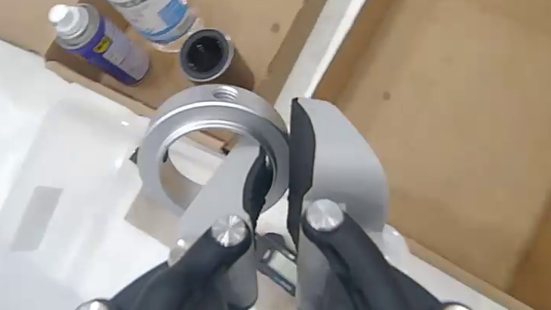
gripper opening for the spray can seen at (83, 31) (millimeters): 39
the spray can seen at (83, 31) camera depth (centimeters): 30.9
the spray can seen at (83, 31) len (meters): 0.108
